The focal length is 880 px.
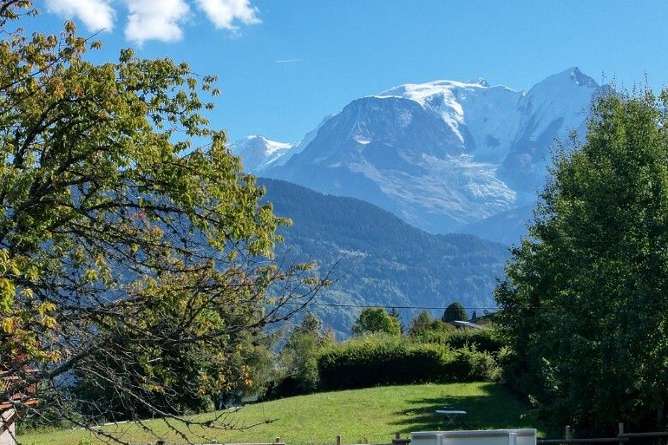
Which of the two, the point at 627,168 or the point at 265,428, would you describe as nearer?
the point at 627,168

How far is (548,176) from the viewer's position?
1815 inches

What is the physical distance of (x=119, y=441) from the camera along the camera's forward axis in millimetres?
11395

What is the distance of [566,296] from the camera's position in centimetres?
2866

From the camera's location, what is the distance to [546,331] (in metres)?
30.8

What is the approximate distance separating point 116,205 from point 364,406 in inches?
1486

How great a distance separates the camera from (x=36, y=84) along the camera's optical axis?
11.4m

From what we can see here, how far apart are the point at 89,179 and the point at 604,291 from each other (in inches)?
805

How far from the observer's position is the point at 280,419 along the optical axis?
4347 centimetres

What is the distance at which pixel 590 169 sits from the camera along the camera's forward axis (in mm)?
29442

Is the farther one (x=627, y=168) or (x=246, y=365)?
(x=627, y=168)

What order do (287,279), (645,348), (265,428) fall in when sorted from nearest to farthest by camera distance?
(287,279) < (645,348) < (265,428)

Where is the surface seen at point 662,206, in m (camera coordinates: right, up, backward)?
(10.22, 0.44, -27.78)

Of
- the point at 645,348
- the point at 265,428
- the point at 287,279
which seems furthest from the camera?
the point at 265,428

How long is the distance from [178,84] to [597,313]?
64.0 ft

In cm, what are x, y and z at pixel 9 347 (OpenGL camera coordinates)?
(-380, -147, -1010)

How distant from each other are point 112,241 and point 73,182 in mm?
1213

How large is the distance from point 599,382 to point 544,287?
922 centimetres

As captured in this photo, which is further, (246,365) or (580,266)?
(580,266)

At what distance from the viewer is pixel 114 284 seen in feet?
42.1

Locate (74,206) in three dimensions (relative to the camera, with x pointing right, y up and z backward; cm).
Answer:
(-345, 20, -1164)

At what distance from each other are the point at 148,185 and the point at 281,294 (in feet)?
7.48

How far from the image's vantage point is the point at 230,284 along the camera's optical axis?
454 inches
